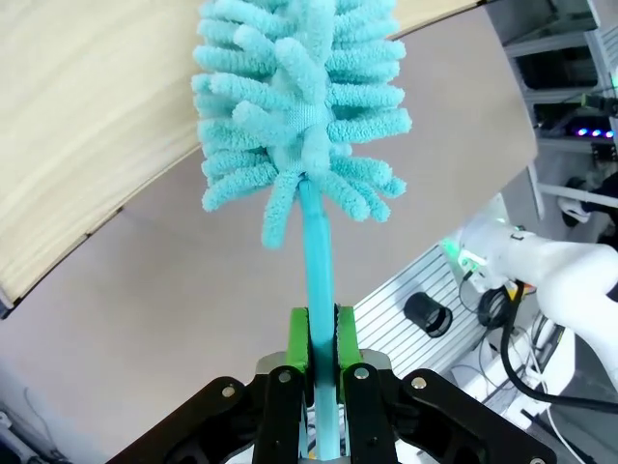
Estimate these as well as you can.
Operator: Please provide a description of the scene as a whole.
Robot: A black gripper with green finger pads grasps the handle of a turquoise duster whose head is covered in soft, finger-like strands. A pale wood-grain surface and a plain greyish-beige area lie beyond it. On the right are a white robotic arm, a black cylindrical object on a slatted metallic surface, and various cables.
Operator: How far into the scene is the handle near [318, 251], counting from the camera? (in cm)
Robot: It's 12.7 centimetres away.
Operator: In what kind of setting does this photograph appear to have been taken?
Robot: An indoor robotics workspace
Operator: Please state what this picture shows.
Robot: A gripper with green-lined fingers holds a light blue duster with a fluffy head, with a pale wood-grain surface and robotic equipment in view.
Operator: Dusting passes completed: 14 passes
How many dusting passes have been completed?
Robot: 14 passes
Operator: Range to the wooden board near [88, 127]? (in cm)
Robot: It's about 43.7 centimetres away.
